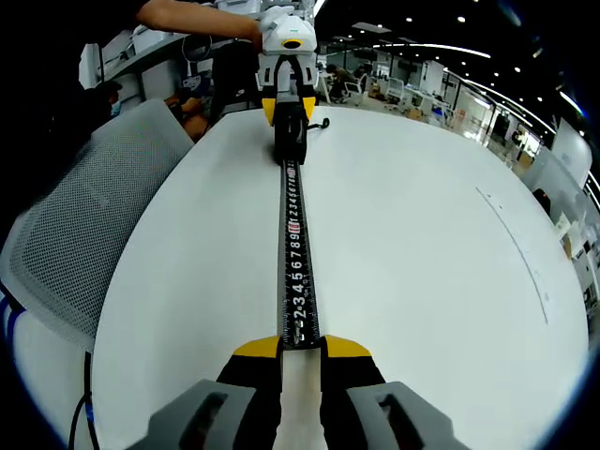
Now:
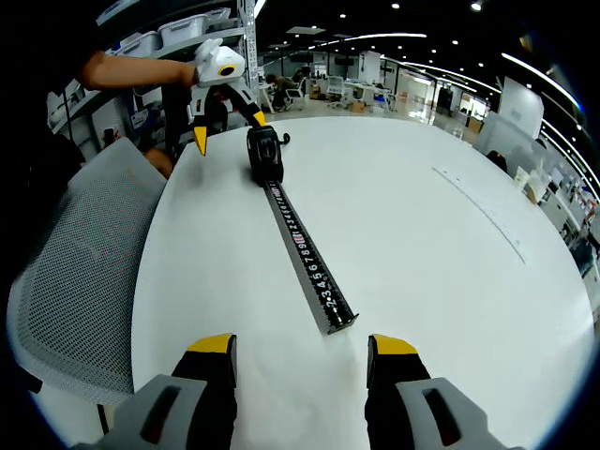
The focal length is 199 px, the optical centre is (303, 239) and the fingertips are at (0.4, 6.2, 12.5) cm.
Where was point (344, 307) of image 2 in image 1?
[313, 324]
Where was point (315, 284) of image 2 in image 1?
[290, 286]
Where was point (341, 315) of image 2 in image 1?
[306, 333]
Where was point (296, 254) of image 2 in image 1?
[283, 245]
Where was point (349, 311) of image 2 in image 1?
[316, 331]
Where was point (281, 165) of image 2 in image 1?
[305, 146]
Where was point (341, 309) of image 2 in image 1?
[309, 326]
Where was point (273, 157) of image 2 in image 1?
[296, 135]
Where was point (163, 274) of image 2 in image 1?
[155, 234]
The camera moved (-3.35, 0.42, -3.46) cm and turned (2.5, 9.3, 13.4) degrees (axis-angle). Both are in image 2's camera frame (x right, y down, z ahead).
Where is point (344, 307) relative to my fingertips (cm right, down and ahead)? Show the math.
In image 1: (313, 324)
Lens distortion: small
With the camera's turn undone = (313, 324) rotated by (-2.5, -9.3, -13.4) degrees = (302, 333)
Shift in x = 302 - 344 = -42 px
Pixels from centre = 302 - 303 = -1 px
Depth = (focal length * move right - pixels from centre * move ahead) / shift = (199 * (-3.35) - (-1) * (-3.46)) / (-42) = (-666.65 - 3.46) / (-42) = -670.11 / (-42) = 16.0 cm
Right of the camera ≈ 3.5 cm
Down from the camera ≈ 5.8 cm
Offset = (right, down, depth) - fingertips = (3.5, 5.8, 16.0) - (0.4, 6.2, 12.5) = (3.1, -0.4, 3.5) cm
Between the fingers? no
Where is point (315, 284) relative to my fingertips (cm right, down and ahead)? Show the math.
In image 1: (290, 286)
Lens distortion: small
With the camera's turn undone = (290, 286) rotated by (-2.5, -9.3, -13.4) degrees = (270, 302)
Shift in x = 270 - 315 = -45 px
Pixels from centre = 270 - 303 = -33 px
Depth = (focal length * move right - pixels from centre * move ahead) / shift = (199 * (-3.35) - (-33) * (-3.46)) / (-45) = (-666.65 - 114.18) / (-45) = -780.83 / (-45) = 17.4 cm
Right of the camera ≈ 1.1 cm
Down from the camera ≈ 4.1 cm
Offset = (right, down, depth) - fingertips = (1.1, 4.1, 17.4) - (0.4, 6.2, 12.5) = (0.7, -2.1, 4.9) cm
Between the fingers? no
